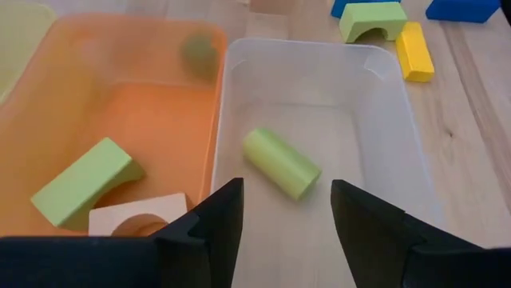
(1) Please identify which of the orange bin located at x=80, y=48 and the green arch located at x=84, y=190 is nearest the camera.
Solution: green arch
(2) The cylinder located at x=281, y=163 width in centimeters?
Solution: 3.1
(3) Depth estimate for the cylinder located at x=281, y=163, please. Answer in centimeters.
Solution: 19.4
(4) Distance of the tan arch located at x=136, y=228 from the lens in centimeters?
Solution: 17.9
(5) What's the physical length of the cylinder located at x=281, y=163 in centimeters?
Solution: 6.3
